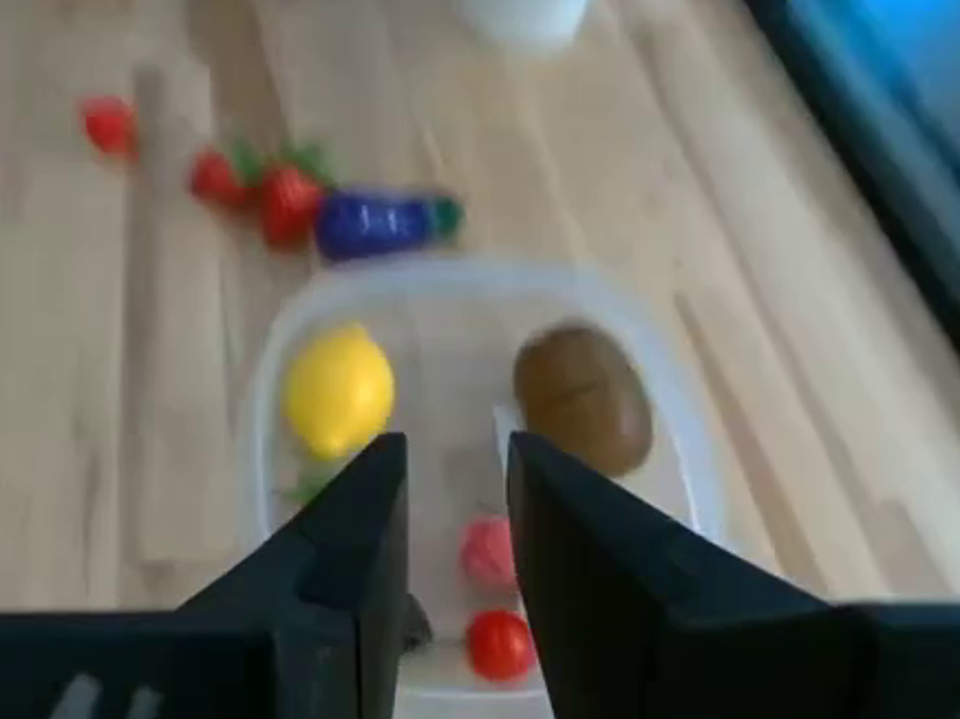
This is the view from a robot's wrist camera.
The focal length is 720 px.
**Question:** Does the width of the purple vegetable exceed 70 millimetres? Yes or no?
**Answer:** No.

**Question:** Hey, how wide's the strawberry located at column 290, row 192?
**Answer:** About 29 millimetres.

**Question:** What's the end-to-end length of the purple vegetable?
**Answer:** About 72 millimetres.

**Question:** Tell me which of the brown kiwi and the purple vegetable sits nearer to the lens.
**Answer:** The brown kiwi.

